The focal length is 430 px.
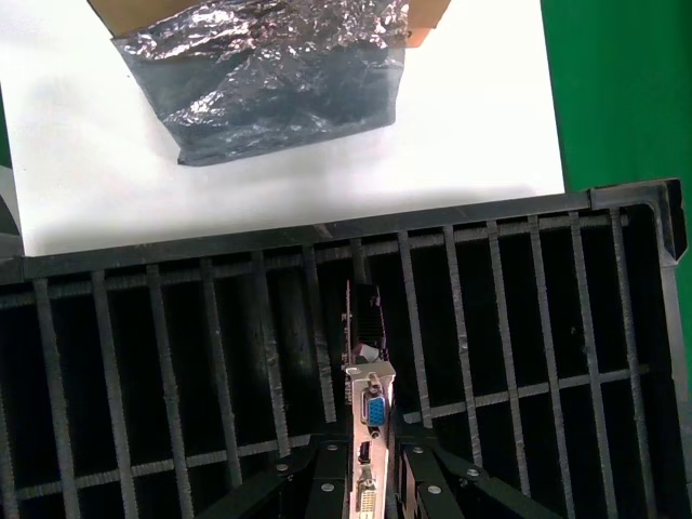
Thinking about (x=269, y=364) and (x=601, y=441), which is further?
(x=601, y=441)

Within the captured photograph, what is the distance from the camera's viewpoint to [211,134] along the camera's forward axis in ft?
1.406

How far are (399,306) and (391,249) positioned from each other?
4.9 centimetres

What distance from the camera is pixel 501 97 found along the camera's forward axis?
0.492 metres

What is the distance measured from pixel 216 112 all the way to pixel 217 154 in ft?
0.168

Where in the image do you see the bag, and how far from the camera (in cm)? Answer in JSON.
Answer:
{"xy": [270, 87], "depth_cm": 38.5}

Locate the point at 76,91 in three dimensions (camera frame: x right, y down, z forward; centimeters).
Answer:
(-27.5, -17.3, 42.3)

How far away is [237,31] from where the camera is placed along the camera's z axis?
0.331 m

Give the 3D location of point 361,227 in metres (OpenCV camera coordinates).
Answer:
(0.010, -0.026, 0.315)

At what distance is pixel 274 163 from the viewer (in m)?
0.453

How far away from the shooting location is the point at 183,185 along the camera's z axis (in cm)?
43.9

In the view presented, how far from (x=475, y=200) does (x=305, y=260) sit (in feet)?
0.819

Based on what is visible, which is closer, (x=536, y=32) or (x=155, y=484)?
(x=155, y=484)

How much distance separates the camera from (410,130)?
0.476 metres

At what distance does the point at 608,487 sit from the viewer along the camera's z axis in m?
0.365

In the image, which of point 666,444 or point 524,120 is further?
point 524,120

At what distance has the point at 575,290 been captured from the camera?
1.200ft

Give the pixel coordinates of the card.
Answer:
(364, 431)

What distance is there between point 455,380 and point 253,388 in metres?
0.175
